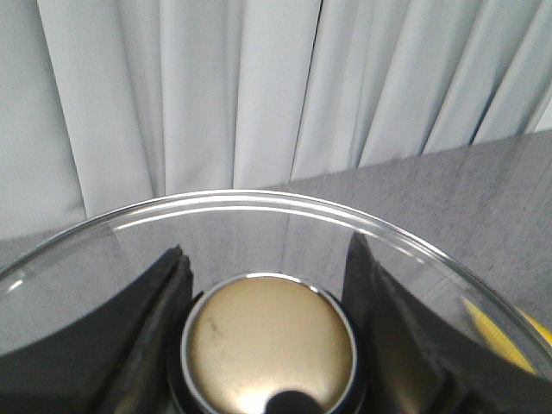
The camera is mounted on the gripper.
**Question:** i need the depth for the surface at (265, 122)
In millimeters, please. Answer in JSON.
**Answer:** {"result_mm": 553}

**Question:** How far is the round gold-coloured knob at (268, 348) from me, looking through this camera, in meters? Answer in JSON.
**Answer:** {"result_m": 0.09}

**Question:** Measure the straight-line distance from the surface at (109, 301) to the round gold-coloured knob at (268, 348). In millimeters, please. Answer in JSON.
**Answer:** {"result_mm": 35}

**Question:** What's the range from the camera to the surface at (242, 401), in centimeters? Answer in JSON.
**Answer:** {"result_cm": 8}

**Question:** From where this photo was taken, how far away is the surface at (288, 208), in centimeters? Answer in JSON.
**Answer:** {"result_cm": 22}

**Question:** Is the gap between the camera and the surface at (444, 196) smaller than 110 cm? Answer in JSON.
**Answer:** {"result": true}

